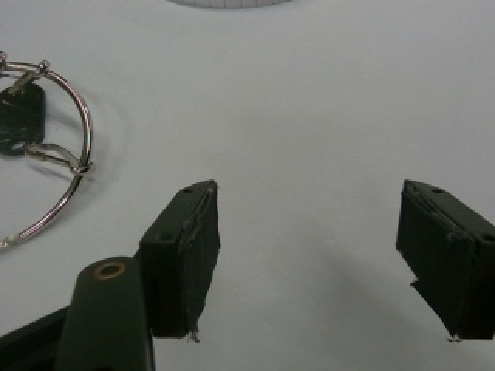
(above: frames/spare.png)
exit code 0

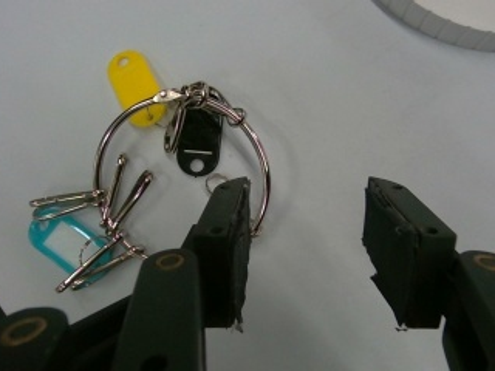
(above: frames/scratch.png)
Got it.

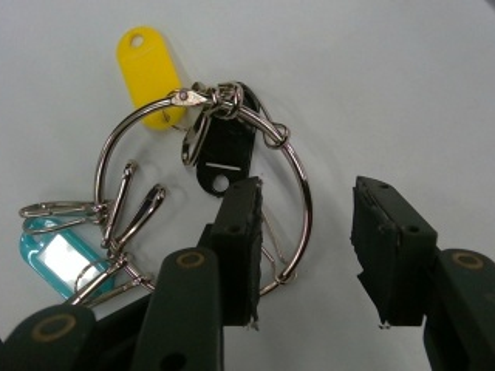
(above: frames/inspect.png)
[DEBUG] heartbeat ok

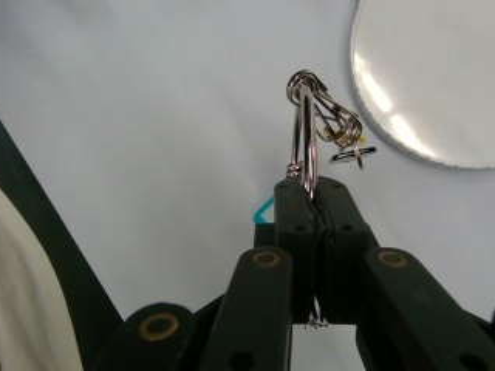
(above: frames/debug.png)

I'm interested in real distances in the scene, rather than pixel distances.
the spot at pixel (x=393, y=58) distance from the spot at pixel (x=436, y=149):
7.2 cm
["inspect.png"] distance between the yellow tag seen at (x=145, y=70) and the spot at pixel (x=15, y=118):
6.7 cm
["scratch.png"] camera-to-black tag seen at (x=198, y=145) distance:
17.5 cm
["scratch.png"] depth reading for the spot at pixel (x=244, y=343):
16.7 cm
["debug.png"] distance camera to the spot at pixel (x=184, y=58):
28.2 cm
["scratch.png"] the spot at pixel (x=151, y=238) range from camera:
17.8 cm
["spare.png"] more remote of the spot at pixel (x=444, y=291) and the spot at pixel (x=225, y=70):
the spot at pixel (x=225, y=70)
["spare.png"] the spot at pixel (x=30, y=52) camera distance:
20.8 cm
